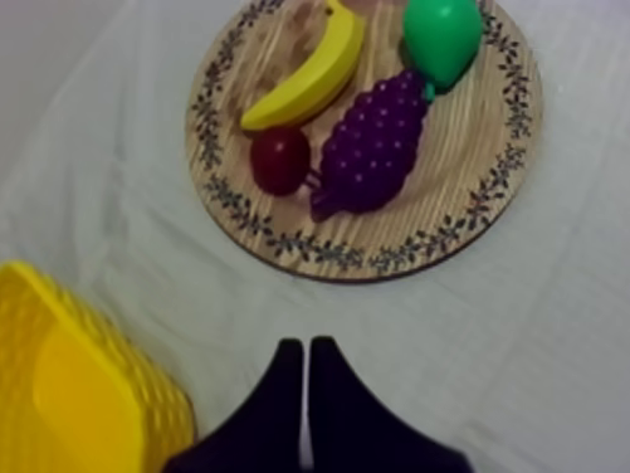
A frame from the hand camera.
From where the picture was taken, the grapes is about 373 mm away.
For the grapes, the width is 71 mm.
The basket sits 445 mm from the camera.
